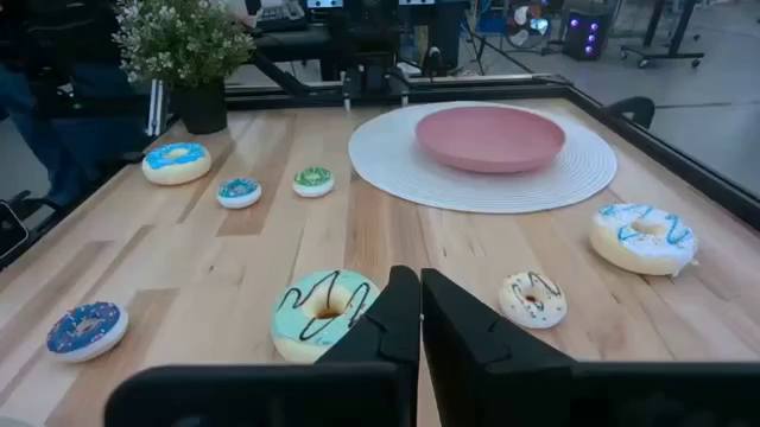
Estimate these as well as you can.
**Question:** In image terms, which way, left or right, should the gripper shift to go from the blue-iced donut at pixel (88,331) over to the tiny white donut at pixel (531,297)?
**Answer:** right

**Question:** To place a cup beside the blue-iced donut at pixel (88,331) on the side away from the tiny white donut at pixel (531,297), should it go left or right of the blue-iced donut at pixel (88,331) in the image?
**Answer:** left

